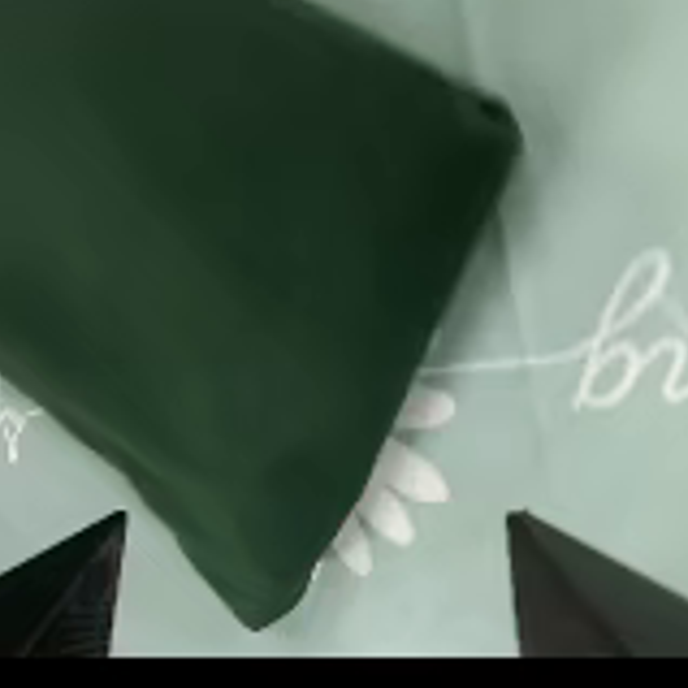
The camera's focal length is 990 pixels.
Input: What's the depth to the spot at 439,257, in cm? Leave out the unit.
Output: 25.9
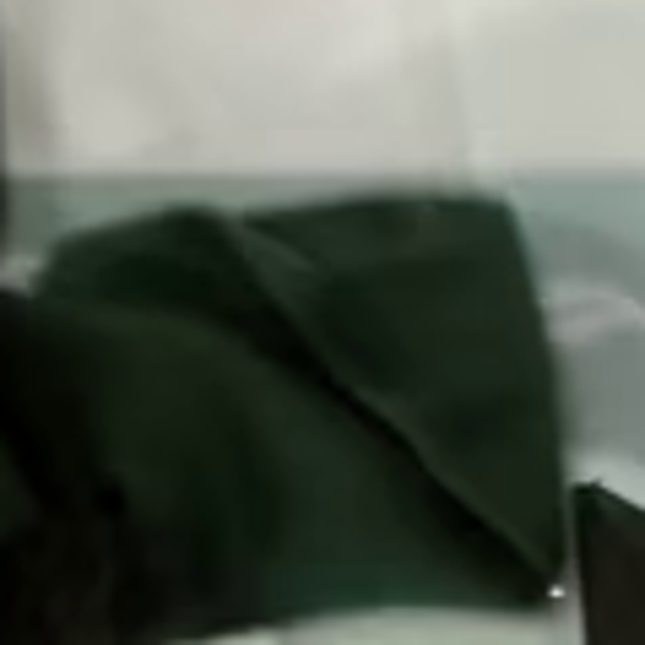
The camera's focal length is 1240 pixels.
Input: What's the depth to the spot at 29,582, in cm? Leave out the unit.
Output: 15.5
